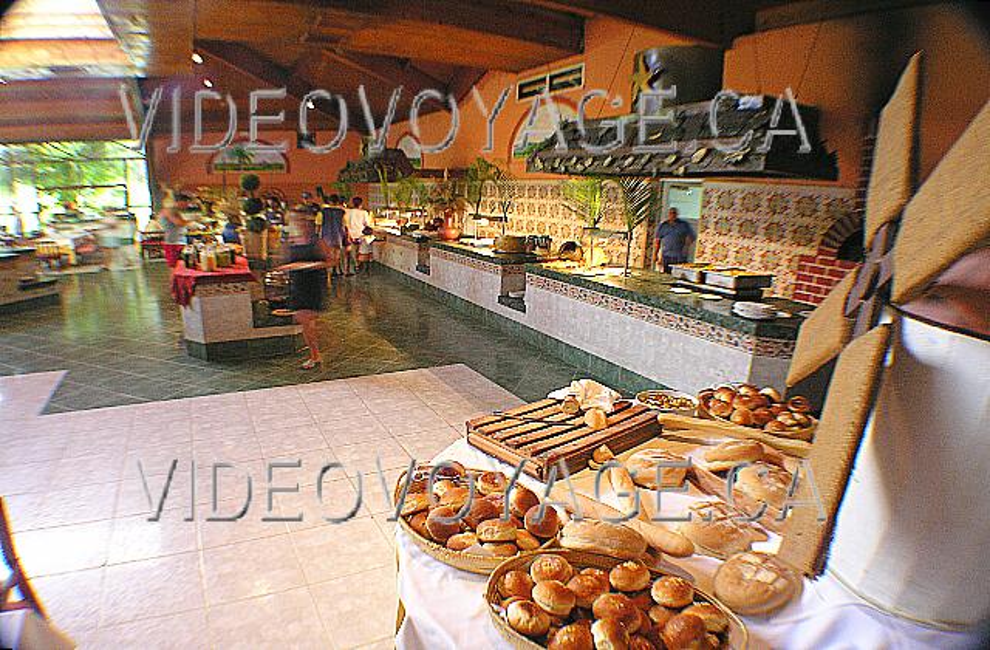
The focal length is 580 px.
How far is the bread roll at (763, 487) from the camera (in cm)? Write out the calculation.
Edge pixels: (737, 472), (789, 492)
Physical size ~ 16.4 cm
Apparent size = sqrt((789 - 737)**2 + (492 - 472)**2) = 56 px
Distance = focal length * physical size / apparent size = 580 * 16.4 / 56 = 169.9 cm
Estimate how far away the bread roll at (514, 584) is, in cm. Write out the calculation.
Edge pixels: (499, 584), (533, 584)
Physical size ~ 7.8 cm
Apparent size = 533 - 499 = 34 px
Distance = focal length * physical size / apparent size = 580 * 7.8 / 34 = 133.1 cm
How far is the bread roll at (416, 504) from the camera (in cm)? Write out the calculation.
Edge pixels: (400, 511), (430, 501)
Physical size ~ 9.2 cm
Apparent size = sqrt((430 - 400)**2 + (511 - 501)**2) = 32 px
Distance = focal length * physical size / apparent size = 580 * 9.2 / 32 = 166.8 cm
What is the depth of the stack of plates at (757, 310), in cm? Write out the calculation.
Edge pixels: (732, 308), (777, 313)
Physical size ~ 34.8 cm
Apparent size = sqrt((777 - 732)**2 + (313 - 308)**2) = 45 px
Distance = focal length * physical size / apparent size = 580 * 34.8 / 45 = 448.5 cm
